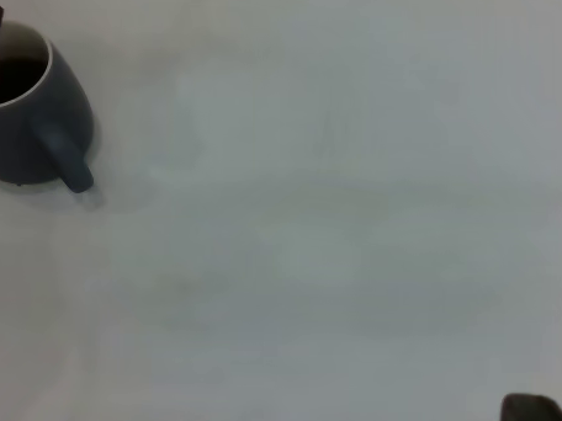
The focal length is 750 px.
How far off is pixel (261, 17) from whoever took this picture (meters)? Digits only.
0.648

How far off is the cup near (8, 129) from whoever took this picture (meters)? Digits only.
0.518

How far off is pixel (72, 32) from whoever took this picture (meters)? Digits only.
0.644

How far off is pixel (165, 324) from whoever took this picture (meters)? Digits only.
0.504

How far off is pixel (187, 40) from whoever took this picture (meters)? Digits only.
0.638

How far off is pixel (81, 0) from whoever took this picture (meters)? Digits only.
0.664

